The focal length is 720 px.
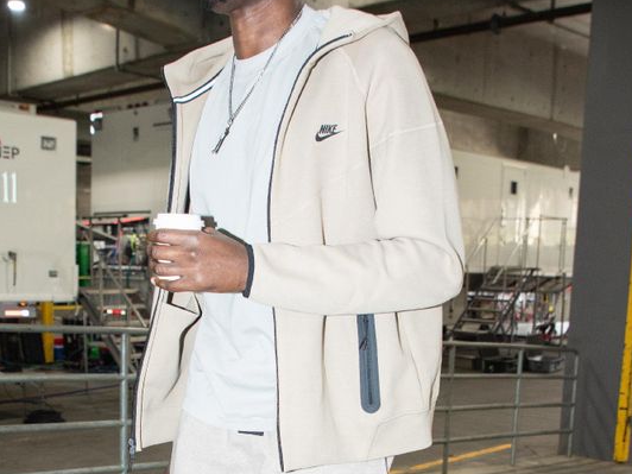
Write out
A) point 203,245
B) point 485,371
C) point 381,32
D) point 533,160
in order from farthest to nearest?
point 533,160, point 485,371, point 381,32, point 203,245

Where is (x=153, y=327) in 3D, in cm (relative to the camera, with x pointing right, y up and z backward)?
(-35, -20, -157)

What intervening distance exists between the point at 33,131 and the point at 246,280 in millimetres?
7752

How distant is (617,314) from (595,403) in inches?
33.6

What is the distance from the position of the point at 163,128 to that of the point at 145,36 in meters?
1.32

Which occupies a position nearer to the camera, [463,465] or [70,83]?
[463,465]

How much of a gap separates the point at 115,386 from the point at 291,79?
9.30 metres

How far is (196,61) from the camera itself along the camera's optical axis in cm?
169

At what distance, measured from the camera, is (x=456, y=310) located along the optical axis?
14.0 m

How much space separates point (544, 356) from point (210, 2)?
1335 centimetres

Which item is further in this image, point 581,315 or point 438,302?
point 581,315

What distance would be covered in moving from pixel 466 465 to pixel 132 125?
6.74m

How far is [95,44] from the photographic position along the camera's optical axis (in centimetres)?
1225

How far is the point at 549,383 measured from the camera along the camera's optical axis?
502 inches

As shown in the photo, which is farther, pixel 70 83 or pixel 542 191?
pixel 542 191

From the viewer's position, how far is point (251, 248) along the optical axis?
3.69ft

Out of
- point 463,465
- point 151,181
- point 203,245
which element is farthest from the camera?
point 151,181

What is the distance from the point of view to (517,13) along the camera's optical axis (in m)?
12.4

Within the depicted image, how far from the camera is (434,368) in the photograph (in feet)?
4.17

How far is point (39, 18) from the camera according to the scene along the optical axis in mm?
13574

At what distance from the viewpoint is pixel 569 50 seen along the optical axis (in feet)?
49.1

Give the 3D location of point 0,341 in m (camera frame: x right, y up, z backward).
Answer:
(-4.75, -1.58, -10.65)

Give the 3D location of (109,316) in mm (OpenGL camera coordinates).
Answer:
(-2708, -1045, -9377)
